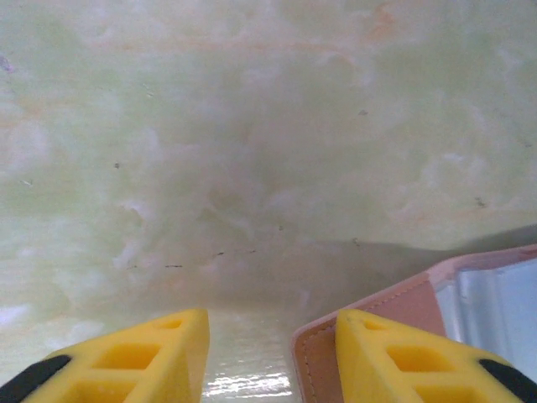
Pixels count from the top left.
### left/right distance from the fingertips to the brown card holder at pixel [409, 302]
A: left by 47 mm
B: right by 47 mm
B

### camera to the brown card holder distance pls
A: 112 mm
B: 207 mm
A

